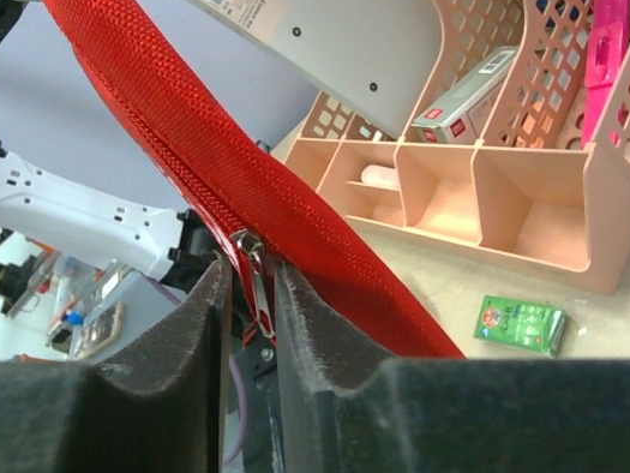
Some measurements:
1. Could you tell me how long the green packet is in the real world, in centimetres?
5.7 cm
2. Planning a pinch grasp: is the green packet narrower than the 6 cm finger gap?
yes
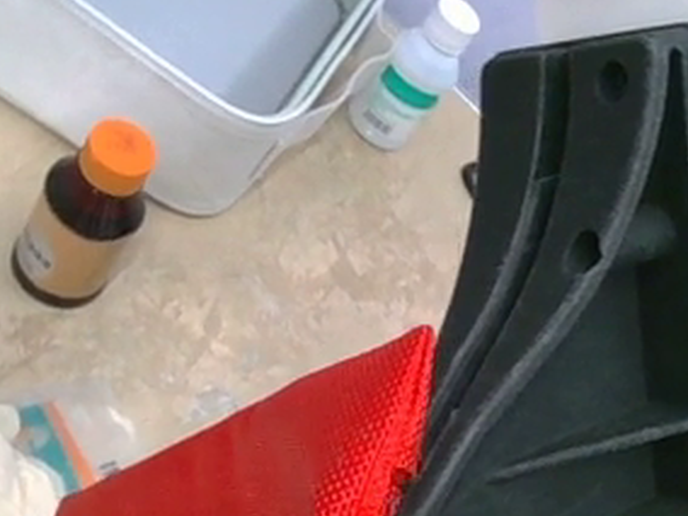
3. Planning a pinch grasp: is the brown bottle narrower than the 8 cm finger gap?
yes
